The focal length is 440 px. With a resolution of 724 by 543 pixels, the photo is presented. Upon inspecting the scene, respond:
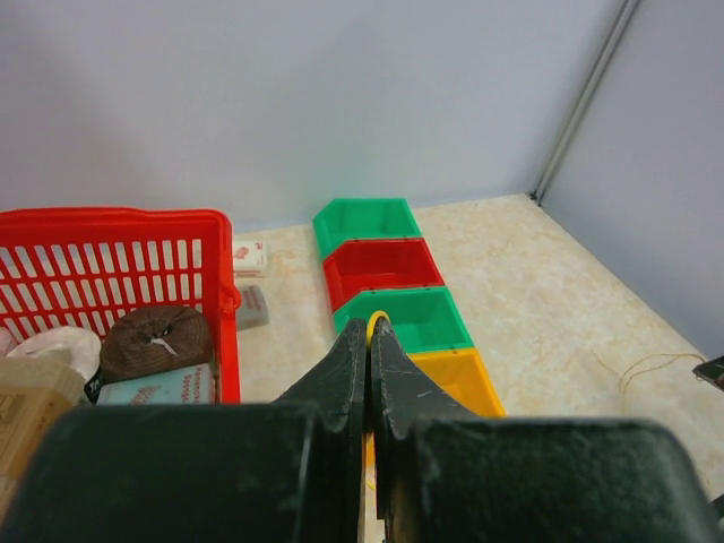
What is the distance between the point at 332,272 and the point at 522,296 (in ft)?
1.203

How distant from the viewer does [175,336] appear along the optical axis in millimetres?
497

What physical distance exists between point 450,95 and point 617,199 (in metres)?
0.442

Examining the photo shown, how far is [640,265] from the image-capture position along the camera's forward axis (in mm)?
940

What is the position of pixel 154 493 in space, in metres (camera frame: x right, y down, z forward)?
(-0.015, 0.015, 0.030)

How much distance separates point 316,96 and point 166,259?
0.360m

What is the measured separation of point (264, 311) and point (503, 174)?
0.687m

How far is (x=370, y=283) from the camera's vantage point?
2.614 feet

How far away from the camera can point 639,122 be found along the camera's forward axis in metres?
0.889

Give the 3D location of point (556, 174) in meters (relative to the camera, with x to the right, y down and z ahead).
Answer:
(0.471, -0.244, 1.102)

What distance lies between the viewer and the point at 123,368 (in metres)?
0.466

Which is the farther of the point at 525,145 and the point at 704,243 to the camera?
the point at 525,145

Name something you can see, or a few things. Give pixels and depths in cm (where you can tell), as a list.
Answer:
- brown coil (156, 337): 48.4 cm
- yellow cable (370, 330)

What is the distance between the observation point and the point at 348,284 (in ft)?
2.580

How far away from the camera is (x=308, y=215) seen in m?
0.906

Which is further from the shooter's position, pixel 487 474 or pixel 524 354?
pixel 524 354

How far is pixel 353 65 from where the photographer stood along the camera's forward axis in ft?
2.405

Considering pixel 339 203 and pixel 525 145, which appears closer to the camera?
pixel 339 203
